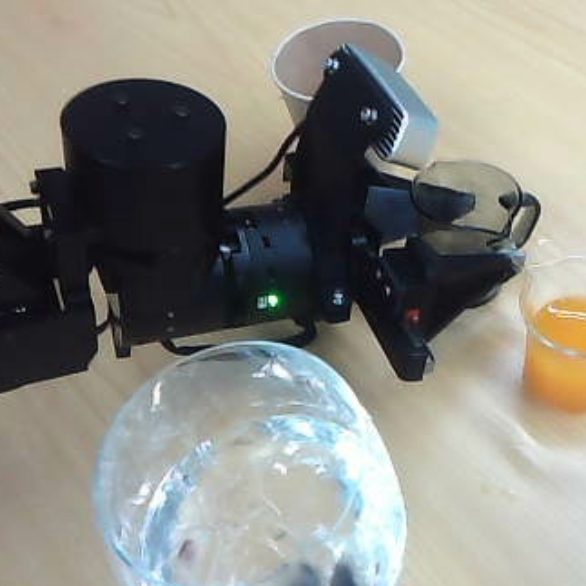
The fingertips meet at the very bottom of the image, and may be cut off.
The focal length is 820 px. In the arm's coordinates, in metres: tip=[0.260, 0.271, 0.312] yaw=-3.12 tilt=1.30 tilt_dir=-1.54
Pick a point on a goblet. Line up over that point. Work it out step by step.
Goblet: pixel (247, 527)
Where the gripper would land: below the image
Offset right in the image ≈ -0.036 m
Offset up in the image ≈ 0.055 m
Image right, in the arm's axes = (cos(yaw), sin(yaw)) = (cos(-3.12), sin(-3.12)) = (-1.000, -0.022)
Image up, in the arm's axes = (-sin(yaw), cos(yaw)) = (0.022, -1.000)
Move = offset right × image right + offset up × image up = -0.036 × (-1.000, -0.022) + 0.055 × (0.022, -1.000) = (0.037, -0.054) m
New position = tip + move = (0.260, 0.271) + (0.037, -0.054) = (0.297, 0.217) m
Distance to move = √(0.037² + (-0.054)²) = 0.065 m
Lined up to begin with (within 0.02 m)? 0.065 ≥ 0.02, so no
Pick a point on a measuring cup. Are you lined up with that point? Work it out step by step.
Measuring cup: pixel (472, 205)
Where the gripper would land: below the image
Offset right in the image ≈ 0.031 m
Offset up in the image ≈ 0.280 m
Image right, in the arm's axes = (cos(yaw), sin(yaw)) = (cos(-3.12), sin(-3.12)) = (-1.000, -0.022)
Image up, in the arm's axes = (-sin(yaw), cos(yaw)) = (0.022, -1.000)
Move = offset right × image right + offset up × image up = 0.031 × (-1.000, -0.022) + 0.280 × (0.022, -1.000) = (-0.025, -0.281) m
New position = tip + move = (0.260, 0.271) + (-0.025, -0.281) = (0.235, -0.010) m
Distance to move = √((-0.025)² + (-0.281)²) = 0.282 m
Lined up (within 0.02 m)? 0.282 ≥ 0.02, so no
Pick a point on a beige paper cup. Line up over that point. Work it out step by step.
Beige paper cup: pixel (300, 69)
Where the gripper would land: below the image
Offset right in the image ≈ -0.066 m
Offset up in the image ≈ 0.365 m
Image right, in the arm's axes = (cos(yaw), sin(yaw)) = (cos(-3.12), sin(-3.12)) = (-1.000, -0.022)
Image up, in the arm's axes = (-sin(yaw), cos(yaw)) = (0.022, -1.000)
Move = offset right × image right + offset up × image up = -0.066 × (-1.000, -0.022) + 0.365 × (0.022, -1.000) = (0.074, -0.364) m
New position = tip + move = (0.260, 0.271) + (0.074, -0.364) = (0.334, -0.093) m
Distance to move = √(0.074² + (-0.364)²) = 0.371 m
Lined up to begin with (within 0.02 m)? 0.371 ≥ 0.02, so no
